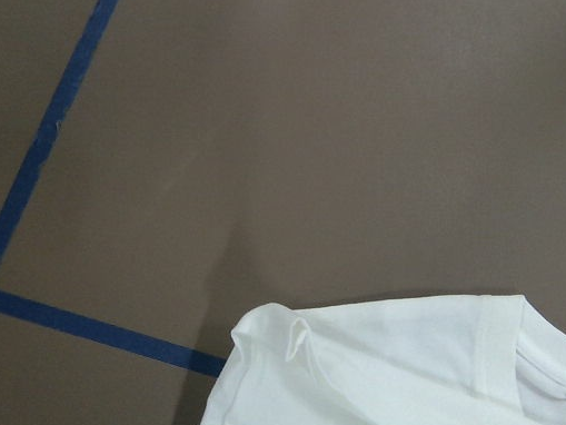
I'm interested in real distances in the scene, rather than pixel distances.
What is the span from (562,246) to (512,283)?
44 millimetres

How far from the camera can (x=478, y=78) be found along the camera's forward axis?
32.2 cm

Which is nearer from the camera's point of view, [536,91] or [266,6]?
[266,6]

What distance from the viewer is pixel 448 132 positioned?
0.313m

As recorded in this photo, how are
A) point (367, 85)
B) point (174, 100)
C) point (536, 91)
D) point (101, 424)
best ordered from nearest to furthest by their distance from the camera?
point (101, 424) → point (174, 100) → point (367, 85) → point (536, 91)

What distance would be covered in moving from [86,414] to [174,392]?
0.042m

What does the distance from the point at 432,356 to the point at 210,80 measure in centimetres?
19.4

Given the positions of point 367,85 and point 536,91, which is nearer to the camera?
point 367,85

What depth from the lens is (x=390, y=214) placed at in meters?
0.299

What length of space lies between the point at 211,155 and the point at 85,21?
3.85 inches

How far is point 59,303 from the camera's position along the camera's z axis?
0.258m

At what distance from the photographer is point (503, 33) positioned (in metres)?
0.330

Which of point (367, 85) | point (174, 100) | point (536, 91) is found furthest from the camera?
point (536, 91)

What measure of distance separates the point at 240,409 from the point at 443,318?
12.0cm

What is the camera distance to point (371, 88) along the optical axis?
0.306 m

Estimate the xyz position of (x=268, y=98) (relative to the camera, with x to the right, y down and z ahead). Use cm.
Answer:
(-0.8, -6.5, 29.2)

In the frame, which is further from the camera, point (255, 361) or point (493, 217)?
point (493, 217)

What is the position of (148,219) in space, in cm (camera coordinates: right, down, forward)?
(-7.0, 0.4, 27.1)

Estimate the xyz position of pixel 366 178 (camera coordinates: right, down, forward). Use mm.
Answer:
(48, -20, 298)

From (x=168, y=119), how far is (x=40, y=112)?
0.064 m

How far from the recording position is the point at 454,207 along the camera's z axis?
0.308 m

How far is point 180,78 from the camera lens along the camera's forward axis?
283 millimetres

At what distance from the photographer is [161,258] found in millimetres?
270
